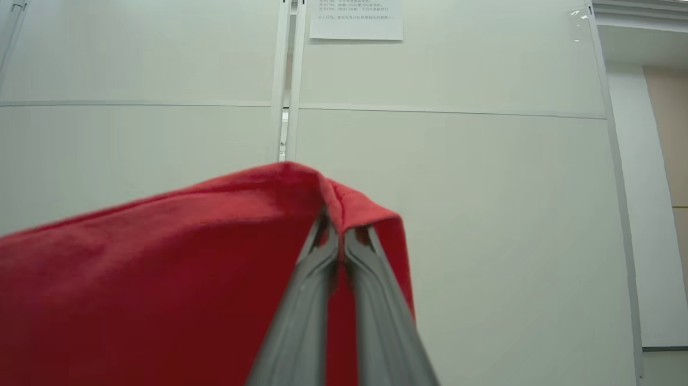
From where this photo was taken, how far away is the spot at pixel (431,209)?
866 mm.
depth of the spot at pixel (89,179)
834 mm.
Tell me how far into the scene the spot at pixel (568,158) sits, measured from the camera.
910 mm.
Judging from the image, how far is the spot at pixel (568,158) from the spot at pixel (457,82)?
413 mm.
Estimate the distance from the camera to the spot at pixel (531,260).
846 mm.
